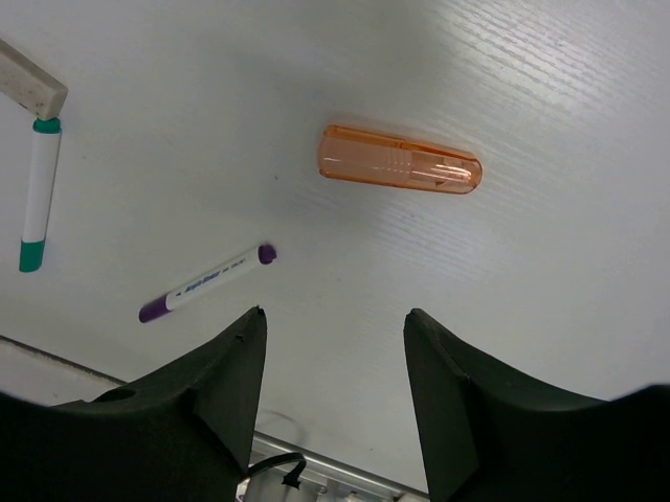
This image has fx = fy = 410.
Imagine looking back at the camera from the far side of the scene. Would the teal-ended white pen at pixel [45, 130] be on your left or right compared to the purple-ended pen at pixel [262, 255]?
right
Moving rightward in the image from the purple-ended pen at pixel [262, 255], is the gripper heading toward or away from the teal-ended white pen at pixel [45, 130]?
away from
Starting a slow downward pan at the top of the picture, which would a viewer see before the other: the purple-ended pen at pixel [262, 255] or the teal-ended white pen at pixel [45, 130]?
the teal-ended white pen
If you scatter-plot the objects' pixel coordinates on matplotlib's default y-up axes without inverting them, which of the purple-ended pen at pixel [262, 255] or the teal-ended white pen at pixel [45, 130] is plotted lower?
the teal-ended white pen
